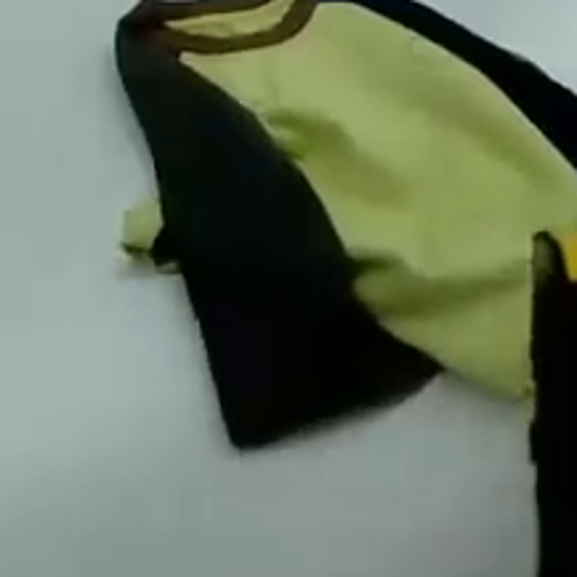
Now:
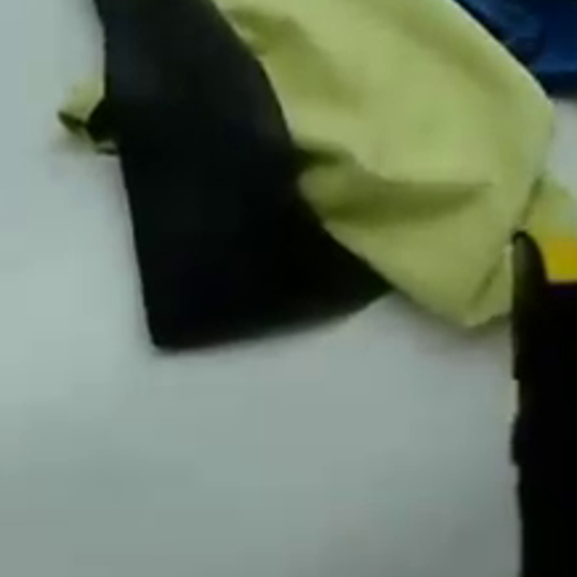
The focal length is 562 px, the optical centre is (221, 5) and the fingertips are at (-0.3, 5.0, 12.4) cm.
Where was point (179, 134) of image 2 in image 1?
[238, 256]
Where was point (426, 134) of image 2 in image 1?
[470, 227]
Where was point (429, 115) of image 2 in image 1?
[471, 207]
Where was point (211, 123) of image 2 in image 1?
[264, 236]
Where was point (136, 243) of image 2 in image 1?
[209, 360]
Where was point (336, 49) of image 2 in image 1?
[376, 145]
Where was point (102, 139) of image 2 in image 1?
[164, 261]
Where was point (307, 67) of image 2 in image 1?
[349, 169]
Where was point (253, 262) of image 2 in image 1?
[317, 362]
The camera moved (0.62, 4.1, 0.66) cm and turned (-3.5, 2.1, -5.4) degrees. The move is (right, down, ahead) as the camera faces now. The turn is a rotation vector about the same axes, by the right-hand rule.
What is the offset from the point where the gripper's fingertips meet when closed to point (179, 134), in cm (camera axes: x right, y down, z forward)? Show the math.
In image 1: (238, 256)
Lens distortion: too large to triangulate
Estimated depth ≈ 21.8 cm
Right of the camera = (x - centre x) × depth / focal length = (179 - 221) × 21.8 / 562 = -1.6 cm
Down from the camera = (y - centre y) × depth / focal length = (134 - 5) × 21.8 / 562 = 5.0 cm
From the fingertips = (right, down, depth) - fingertips = (-1.6, 5.0, 21.8) - (-0.3, 5.0, 12.4) = (-1.3, 0.0, 9.4) cm
If I closed now, would that point be between the fingertips? no
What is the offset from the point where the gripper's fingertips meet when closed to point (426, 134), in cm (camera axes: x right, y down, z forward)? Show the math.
In image 1: (470, 227)
Lens distortion: too large to triangulate
Estimated depth ≈ 23.3 cm
Right of the camera ≈ 9.1 cm
Down from the camera ≈ 5.7 cm
From the fingertips = (right, down, depth) - fingertips = (9.1, 5.7, 23.3) - (-0.3, 5.0, 12.4) = (9.4, 0.7, 10.9) cm
If I closed now, would that point be between the fingertips? no
